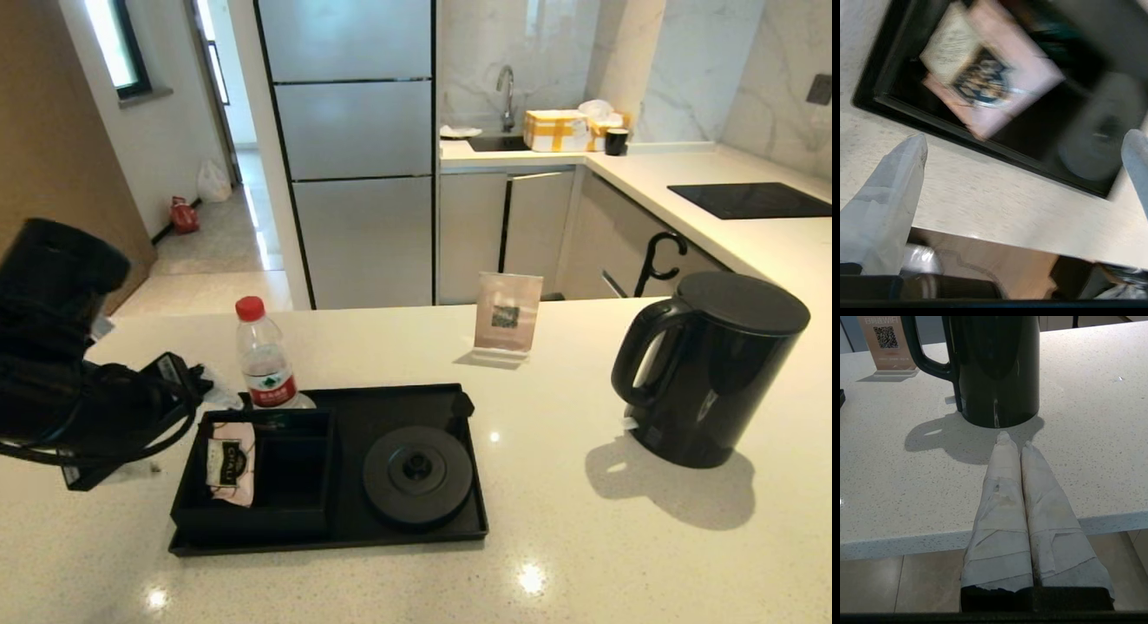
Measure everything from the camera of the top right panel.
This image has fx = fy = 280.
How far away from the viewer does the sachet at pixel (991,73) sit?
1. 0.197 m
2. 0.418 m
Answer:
1
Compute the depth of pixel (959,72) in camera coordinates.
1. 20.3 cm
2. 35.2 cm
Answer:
1
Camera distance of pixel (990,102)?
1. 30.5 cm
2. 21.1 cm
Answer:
2
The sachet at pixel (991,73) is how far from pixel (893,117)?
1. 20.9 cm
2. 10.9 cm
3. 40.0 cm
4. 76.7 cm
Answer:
2
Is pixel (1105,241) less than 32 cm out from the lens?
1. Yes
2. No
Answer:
2
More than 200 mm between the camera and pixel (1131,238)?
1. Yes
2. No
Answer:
1
